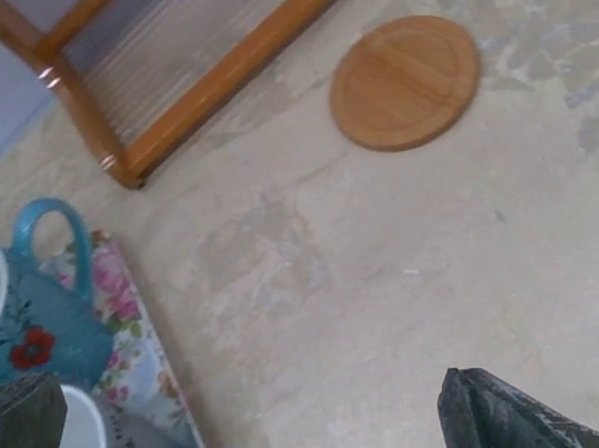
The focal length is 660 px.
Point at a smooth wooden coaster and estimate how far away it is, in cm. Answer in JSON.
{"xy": [402, 90], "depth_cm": 38.6}
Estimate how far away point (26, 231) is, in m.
0.365
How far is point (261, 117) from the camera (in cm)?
43.6
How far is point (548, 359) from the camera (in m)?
0.308
